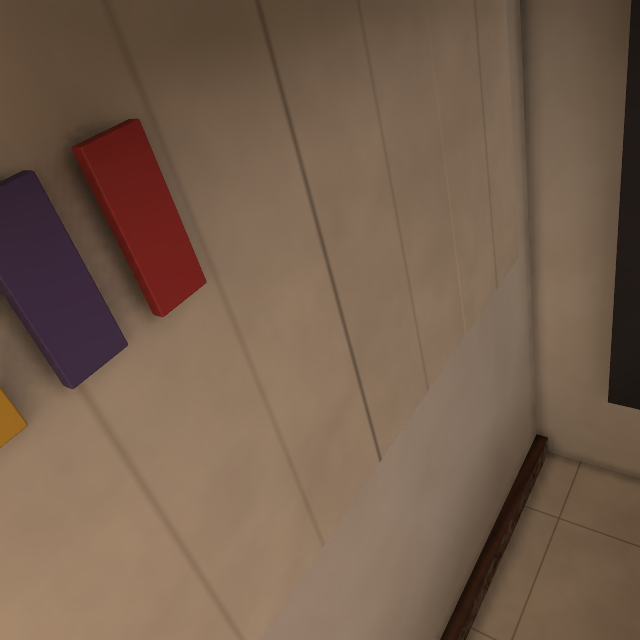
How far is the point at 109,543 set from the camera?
1.800 feet

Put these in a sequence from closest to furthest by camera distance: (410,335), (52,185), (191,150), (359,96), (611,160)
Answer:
(52,185) → (191,150) → (359,96) → (410,335) → (611,160)

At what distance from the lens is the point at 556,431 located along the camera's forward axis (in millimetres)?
1971

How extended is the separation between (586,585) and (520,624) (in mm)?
229

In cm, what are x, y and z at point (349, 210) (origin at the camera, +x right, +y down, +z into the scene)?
(4.0, -14.9, 77.9)

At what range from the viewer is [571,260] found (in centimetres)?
156.1

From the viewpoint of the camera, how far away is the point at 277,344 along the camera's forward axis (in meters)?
0.703

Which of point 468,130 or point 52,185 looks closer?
point 52,185

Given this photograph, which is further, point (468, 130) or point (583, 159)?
point (583, 159)

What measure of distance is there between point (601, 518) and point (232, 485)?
1563mm

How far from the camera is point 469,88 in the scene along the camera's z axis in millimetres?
1014

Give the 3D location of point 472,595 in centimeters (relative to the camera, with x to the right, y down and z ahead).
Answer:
(43.5, 78.6, 162.7)

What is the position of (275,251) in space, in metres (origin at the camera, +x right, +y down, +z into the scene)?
(-0.052, -0.081, 0.671)

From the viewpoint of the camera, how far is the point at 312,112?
68.3 centimetres

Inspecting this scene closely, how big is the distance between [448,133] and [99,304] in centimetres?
72.1

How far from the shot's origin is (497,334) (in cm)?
151.5

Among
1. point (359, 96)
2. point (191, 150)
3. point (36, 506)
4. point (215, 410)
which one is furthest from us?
point (359, 96)

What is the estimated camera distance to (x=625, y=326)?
56.26 inches

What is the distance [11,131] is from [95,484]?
30.9 centimetres

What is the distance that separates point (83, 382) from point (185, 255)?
0.143 meters

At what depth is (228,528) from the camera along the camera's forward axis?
0.686 m

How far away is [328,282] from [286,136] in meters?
0.202

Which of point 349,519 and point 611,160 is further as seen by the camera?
point 611,160
